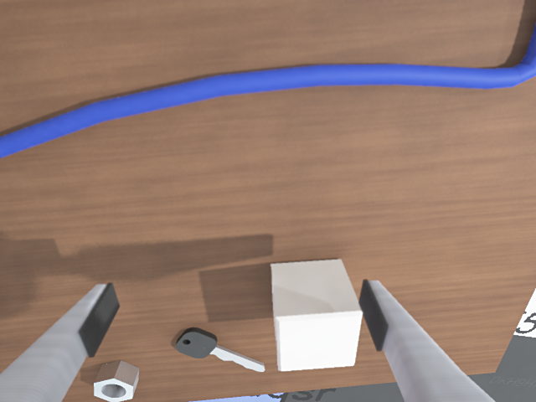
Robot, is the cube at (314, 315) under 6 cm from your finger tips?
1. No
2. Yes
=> 2. Yes
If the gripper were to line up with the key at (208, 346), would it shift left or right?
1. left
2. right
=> 1. left
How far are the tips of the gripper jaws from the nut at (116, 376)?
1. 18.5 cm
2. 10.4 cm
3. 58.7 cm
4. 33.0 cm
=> 2. 10.4 cm
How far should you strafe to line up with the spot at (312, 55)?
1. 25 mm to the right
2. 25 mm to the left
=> 1. 25 mm to the right
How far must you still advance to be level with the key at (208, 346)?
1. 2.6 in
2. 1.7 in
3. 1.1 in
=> 3. 1.1 in
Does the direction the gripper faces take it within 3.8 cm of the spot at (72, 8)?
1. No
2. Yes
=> 1. No
